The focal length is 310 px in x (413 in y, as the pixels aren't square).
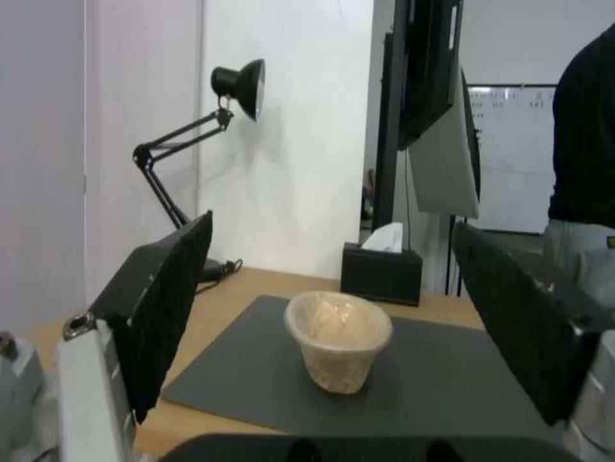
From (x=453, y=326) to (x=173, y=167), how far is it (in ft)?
2.885

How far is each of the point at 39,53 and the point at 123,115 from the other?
9.11 inches

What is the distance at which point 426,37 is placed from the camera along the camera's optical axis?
35.78 inches

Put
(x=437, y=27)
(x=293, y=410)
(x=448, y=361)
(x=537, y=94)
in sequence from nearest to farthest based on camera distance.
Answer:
(x=293, y=410)
(x=448, y=361)
(x=437, y=27)
(x=537, y=94)

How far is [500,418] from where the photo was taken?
1.287 ft

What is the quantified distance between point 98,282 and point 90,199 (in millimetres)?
218

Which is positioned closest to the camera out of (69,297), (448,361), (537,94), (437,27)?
(448,361)

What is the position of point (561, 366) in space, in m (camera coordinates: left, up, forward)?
(-0.065, -0.025, 0.078)

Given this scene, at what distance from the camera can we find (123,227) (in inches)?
41.65

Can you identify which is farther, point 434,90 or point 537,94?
point 537,94

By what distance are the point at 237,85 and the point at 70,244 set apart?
28.02 inches

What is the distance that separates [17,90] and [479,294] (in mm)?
1140

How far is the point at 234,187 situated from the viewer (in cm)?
101.4

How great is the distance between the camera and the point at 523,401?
16.62 inches

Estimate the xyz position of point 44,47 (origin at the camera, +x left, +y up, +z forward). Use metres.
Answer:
(0.751, 0.400, 0.885)

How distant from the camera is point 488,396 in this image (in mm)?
431

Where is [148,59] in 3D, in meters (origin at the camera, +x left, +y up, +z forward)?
(0.507, 0.420, 0.996)

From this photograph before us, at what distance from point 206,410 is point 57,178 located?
92.3cm

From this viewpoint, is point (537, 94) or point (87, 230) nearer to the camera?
point (87, 230)

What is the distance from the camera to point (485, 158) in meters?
2.711

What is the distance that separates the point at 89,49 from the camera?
3.368 feet

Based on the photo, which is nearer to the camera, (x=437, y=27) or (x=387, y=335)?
(x=387, y=335)

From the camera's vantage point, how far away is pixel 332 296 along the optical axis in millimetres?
549
